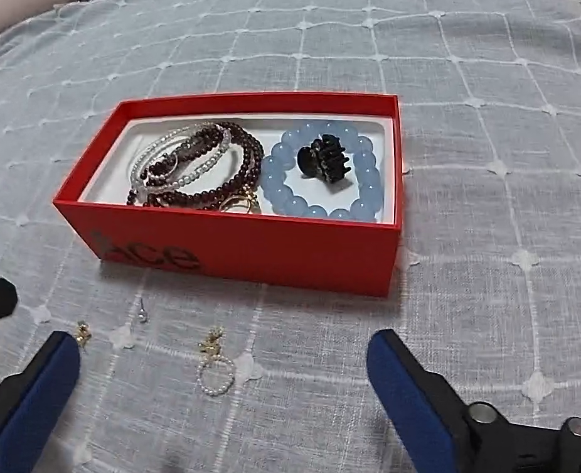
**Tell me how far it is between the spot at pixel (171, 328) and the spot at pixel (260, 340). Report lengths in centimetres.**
The distance from the spot at pixel (171, 328) to the spot at pixel (260, 340) is 5 centimetres.

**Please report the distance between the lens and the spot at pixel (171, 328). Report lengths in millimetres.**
The range from the camera to the spot at pixel (171, 328) is 196 millimetres.

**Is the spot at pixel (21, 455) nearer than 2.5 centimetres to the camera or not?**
nope

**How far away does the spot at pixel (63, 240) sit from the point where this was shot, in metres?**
In camera coordinates, the spot at pixel (63, 240) has a depth of 0.24 metres.

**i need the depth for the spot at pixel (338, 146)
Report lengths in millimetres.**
From the lens, the spot at pixel (338, 146) is about 183 millimetres away.

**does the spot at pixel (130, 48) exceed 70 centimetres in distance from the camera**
nope

